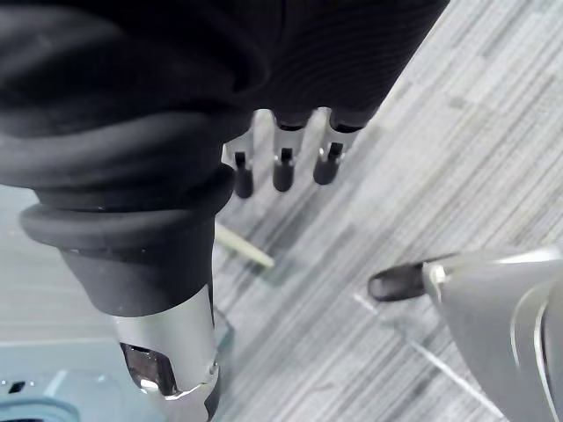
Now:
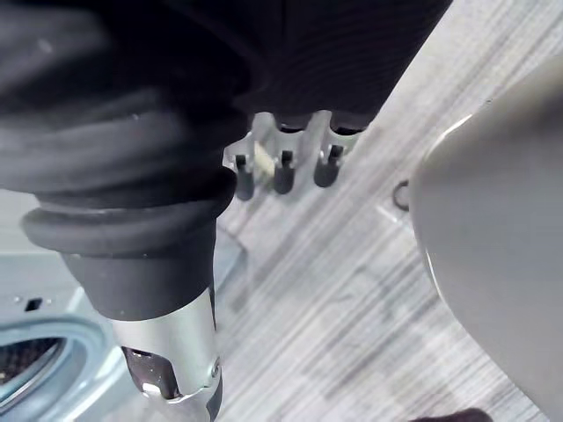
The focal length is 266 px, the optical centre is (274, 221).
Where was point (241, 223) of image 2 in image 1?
[230, 303]
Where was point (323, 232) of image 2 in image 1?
[305, 316]
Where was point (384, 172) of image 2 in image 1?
[360, 262]
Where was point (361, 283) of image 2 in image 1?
[342, 372]
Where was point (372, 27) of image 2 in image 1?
on the gripper
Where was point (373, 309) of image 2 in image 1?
[354, 403]
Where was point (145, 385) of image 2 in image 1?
on the gripper
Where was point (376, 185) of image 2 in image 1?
[352, 274]
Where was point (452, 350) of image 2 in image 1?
out of view
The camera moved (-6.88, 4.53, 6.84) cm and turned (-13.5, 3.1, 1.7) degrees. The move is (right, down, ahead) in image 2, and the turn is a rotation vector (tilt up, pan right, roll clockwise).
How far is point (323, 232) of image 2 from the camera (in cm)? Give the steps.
In image 1: (305, 316)
Lens distortion: small
Without the rotation = (305, 316) rotated by (13.5, -3.1, -1.7) degrees = (291, 249)
Shift in x = 291 − 323 = -32 px
Pixels from centre = 291 − 274 = 17 px
Depth = (focal length × move right − pixels from centre × move ahead) ÷ shift = (266 × (-6.88) − 17 × 6.84) ÷ (-32) = (-1830.08 − 116.28) ÷ (-32) = -1946.36 ÷ (-32) = 60.8 cm
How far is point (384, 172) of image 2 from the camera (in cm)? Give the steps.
In image 1: (360, 262)
Lens distortion: small
Without the rotation = (360, 262) rotated by (13.5, -3.1, -1.7) degrees = (344, 197)
Shift in x = 344 − 384 = -40 px
Pixels from centre = 344 − 274 = 70 px
Depth = (focal length × move right − pixels from centre × move ahead) ÷ shift = (266 × (-6.88) − 70 × 6.84) ÷ (-40) = (-1830.08 − 478.8) ÷ (-40) = -2308.88 ÷ (-40) = 57.7 cm
